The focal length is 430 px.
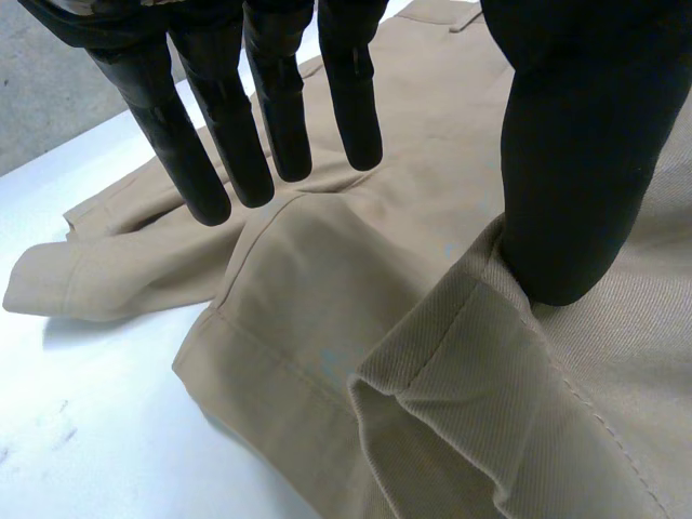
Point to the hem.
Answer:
(420, 337)

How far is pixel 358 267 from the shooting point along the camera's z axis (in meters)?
0.187

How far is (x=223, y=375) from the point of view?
191 mm

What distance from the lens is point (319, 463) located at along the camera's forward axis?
0.518 ft

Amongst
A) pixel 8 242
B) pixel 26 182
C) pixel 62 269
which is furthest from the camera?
pixel 26 182

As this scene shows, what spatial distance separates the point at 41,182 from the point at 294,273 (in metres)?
0.521

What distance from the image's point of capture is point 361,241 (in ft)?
0.642

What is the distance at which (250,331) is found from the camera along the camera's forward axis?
0.633 ft

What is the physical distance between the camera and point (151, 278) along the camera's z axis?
0.245 m

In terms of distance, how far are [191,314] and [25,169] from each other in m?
0.558

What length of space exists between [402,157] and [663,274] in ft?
0.518

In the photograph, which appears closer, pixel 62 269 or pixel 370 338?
pixel 370 338

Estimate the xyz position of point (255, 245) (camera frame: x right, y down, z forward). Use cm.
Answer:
(-4.4, -0.8, 20.5)

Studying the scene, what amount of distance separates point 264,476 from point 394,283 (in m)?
0.094

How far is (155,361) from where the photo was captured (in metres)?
0.231

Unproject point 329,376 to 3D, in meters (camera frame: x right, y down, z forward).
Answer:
(-0.007, 0.046, 0.171)

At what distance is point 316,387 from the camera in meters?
0.172

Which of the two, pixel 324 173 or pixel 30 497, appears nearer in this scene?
pixel 30 497
